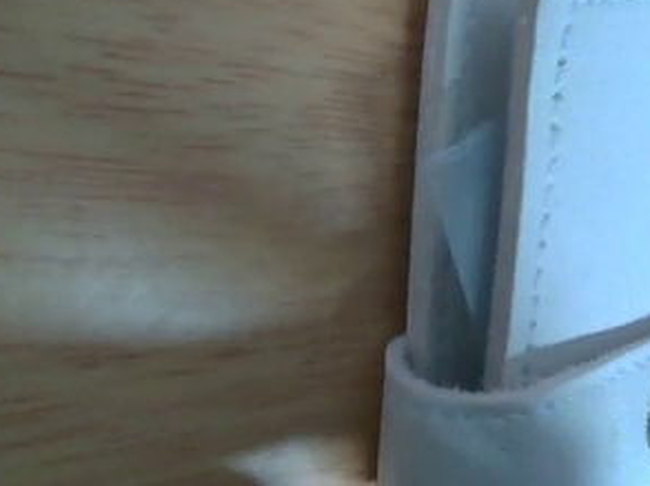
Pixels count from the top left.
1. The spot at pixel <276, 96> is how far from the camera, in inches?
about 3.1 inches
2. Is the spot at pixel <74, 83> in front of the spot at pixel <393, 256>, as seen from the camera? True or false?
true
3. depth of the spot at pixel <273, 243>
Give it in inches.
about 3.3 inches
